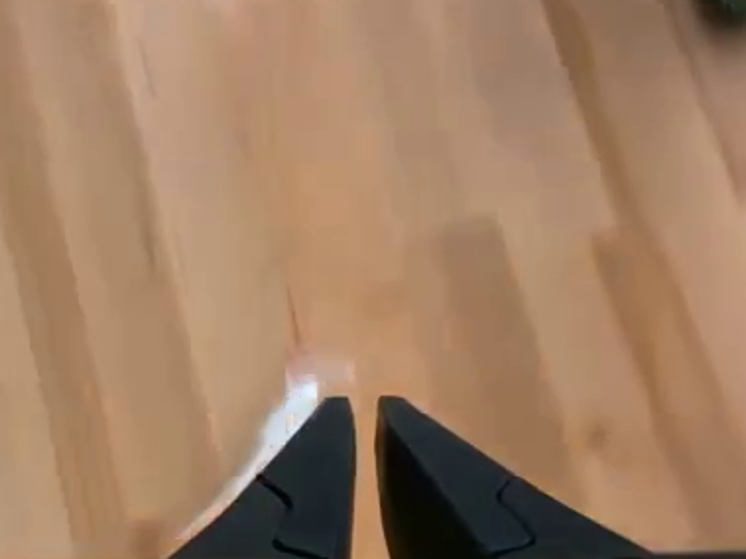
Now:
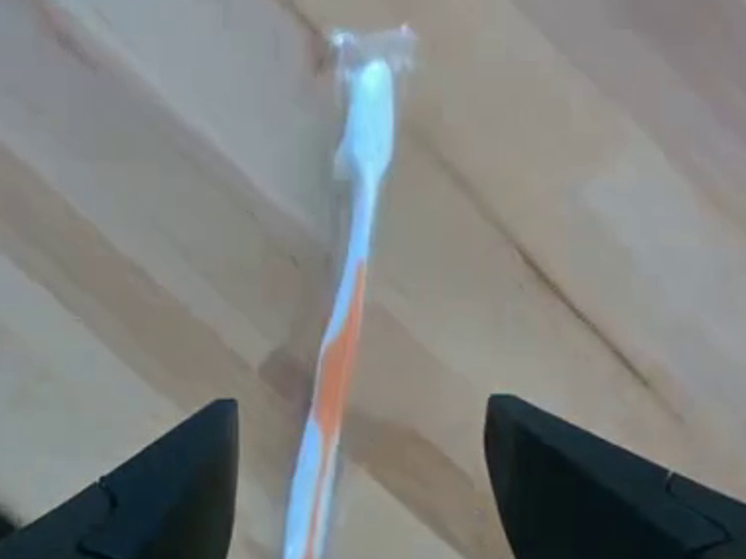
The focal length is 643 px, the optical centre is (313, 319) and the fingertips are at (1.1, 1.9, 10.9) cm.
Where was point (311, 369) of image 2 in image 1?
[163, 547]
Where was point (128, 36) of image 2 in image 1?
[188, 269]
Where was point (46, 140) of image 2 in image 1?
[101, 298]
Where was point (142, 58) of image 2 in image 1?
[188, 287]
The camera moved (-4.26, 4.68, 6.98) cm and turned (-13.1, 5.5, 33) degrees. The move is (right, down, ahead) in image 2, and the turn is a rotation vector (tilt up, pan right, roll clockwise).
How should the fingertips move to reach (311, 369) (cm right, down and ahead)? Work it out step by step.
In image 1: (163, 547)
Lens distortion: small
Without the rotation = (163, 547) rotated by (13.1, -5.5, -33) degrees = (214, 460)
Disparity in x = 214 - 311 = -97 px
Pixels from centre = 214 - 313 = -99 px
Depth = (focal length × move right - pixels from centre × move ahead) / disparity = (643 × (-4.26) - (-99) × 6.98) / (-97) = (-2739.18 - (-691.02)) / (-97) = -2048.16 / (-97) = 21.1 cm
Right of the camera = (x - centre x) × depth / focal length = (311 - 313) × 21.1 / 643 = -0.1 cm
Down from the camera = (y - centre y) × depth / focal length = (369 - 319) × 21.1 / 643 = 1.6 cm
From the fingertips = (right, down, depth) - fingertips = (-0.1, 1.6, 21.1) - (1.1, 1.9, 10.9) = (-1.2, -0.3, 10.2) cm
Between the fingers? no
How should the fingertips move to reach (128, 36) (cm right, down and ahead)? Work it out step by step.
In image 1: (188, 269)
Lens distortion: small
Without the rotation = (188, 269) rotated by (13.1, -5.5, -33) degrees = (70, 221)
Disparity in y = 221 - 36 = 185 px
Pixels from centre = 221 - 319 = -98 px
Depth = (focal length × move down - pixels from centre × move ahead) / disparity = (643 × 4.68 - (-98) × 6.98) / 185 = (3009.24 - (-684.04)) / 185 = 3693.28 / 185 = 20.0 cm
Right of the camera = (x - centre x) × depth / focal length = (128 - 313) × 20.0 / 643 = -5.8 cm
Down from the camera = (y - centre y) × depth / focal length = (36 - 319) × 20.0 / 643 = -8.8 cm
From the fingertips = (right, down, depth) - fingertips = (-5.8, -8.8, 20.0) - (1.1, 1.9, 10.9) = (-6.9, -10.7, 9.1) cm
Between the fingers? no
